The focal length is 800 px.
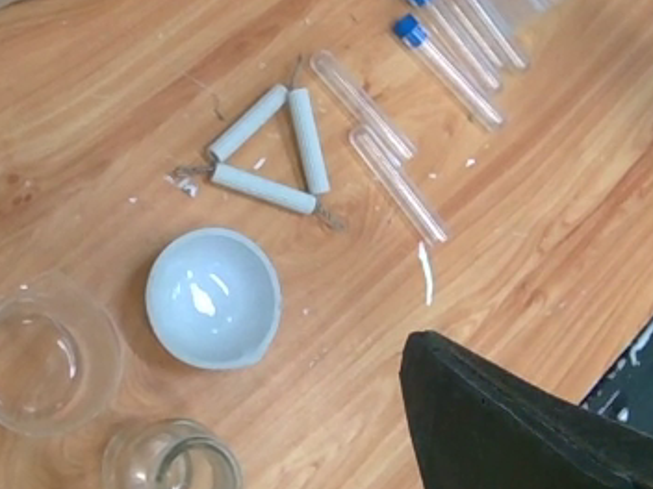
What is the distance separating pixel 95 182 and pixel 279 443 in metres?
0.154

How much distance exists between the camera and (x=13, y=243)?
1.152ft

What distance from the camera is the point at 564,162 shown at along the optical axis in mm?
498

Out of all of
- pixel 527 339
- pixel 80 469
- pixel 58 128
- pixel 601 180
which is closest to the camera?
pixel 80 469

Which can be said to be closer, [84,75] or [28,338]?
[28,338]

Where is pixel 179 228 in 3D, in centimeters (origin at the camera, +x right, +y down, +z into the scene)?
(-7.3, -0.8, 38.7)

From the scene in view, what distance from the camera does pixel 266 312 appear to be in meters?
0.377

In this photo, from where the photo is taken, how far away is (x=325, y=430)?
1.316 feet

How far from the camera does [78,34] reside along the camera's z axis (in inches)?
15.08

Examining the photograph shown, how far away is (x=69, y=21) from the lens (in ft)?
1.255

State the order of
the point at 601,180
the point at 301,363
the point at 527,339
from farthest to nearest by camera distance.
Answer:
the point at 601,180 > the point at 527,339 > the point at 301,363

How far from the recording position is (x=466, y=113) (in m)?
0.475

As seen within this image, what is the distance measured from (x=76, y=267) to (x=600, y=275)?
299 millimetres

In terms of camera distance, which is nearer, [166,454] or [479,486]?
[479,486]

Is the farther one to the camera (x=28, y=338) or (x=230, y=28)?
(x=230, y=28)

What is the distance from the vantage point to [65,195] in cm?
36.6

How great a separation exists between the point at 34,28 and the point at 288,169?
0.481 feet

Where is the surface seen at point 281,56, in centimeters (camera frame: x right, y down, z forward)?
(-2.6, -10.1, 43.0)

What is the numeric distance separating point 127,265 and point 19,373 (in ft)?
0.232

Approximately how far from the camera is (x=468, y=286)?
1.485 ft

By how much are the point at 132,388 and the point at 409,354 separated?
0.793 ft

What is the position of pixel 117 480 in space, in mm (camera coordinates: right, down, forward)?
(-86, 98, 322)

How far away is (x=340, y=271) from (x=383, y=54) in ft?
0.419
